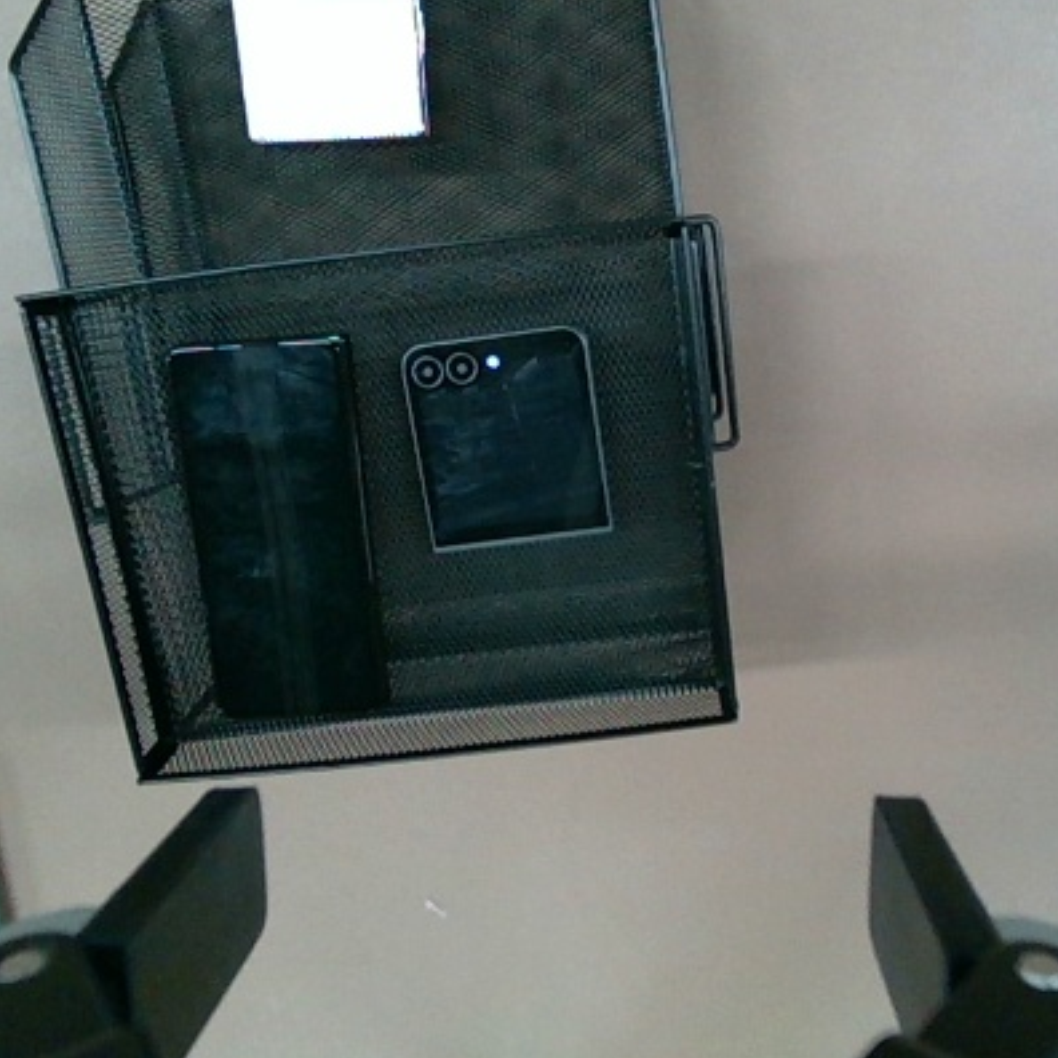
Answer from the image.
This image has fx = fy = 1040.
Is it untrue that the pale lavender-white phone located at (327,30) is not right of the small squarish black phone located at (503,439)?
Answer: no
Seen from the camera, does reaching the small squarish black phone located at (503,439) from its left put the hand between the pale lavender-white phone located at (327,30) and the small squarish black phone located at (503,439)?
Answer: yes
